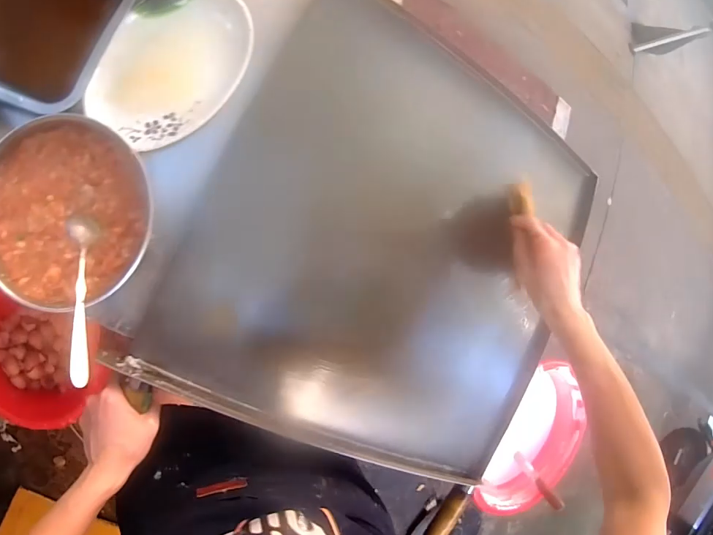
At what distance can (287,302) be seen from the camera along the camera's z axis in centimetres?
58.6

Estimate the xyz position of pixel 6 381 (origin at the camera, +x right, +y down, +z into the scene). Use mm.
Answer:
(-836, 287, 824)

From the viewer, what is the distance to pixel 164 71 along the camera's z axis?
1.413 feet

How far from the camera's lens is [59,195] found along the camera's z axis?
336 millimetres

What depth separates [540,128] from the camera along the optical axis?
0.656 meters

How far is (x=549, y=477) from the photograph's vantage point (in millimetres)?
860

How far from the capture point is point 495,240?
655 millimetres

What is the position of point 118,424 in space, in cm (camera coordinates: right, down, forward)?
(-24.3, 16.7, 40.1)

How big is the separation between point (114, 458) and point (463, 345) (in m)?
0.493

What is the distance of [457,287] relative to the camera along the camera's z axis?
651 mm

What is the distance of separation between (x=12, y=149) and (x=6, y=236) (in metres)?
0.081

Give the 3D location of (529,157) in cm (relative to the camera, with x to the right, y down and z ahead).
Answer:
(27.1, -16.6, 64.6)

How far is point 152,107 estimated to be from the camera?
1.434 feet

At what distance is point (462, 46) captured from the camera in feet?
1.940

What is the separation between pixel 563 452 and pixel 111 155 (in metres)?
1.025
